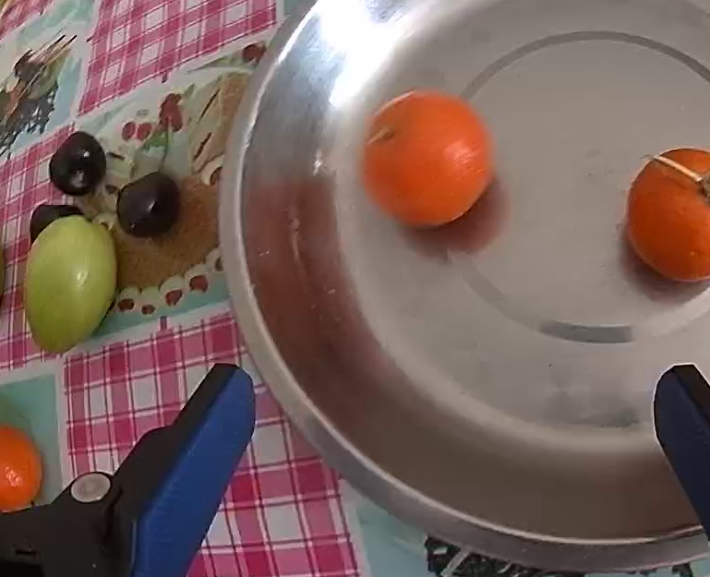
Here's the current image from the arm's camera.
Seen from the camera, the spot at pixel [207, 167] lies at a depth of 225 mm.
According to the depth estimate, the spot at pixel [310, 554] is 168 mm from the camera.
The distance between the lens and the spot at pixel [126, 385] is 211 mm.
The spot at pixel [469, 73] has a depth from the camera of 193 mm.
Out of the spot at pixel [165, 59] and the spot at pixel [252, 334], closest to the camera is the spot at pixel [252, 334].
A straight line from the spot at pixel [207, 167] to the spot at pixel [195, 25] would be 90 mm long.
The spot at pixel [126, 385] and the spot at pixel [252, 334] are 86 mm apart.
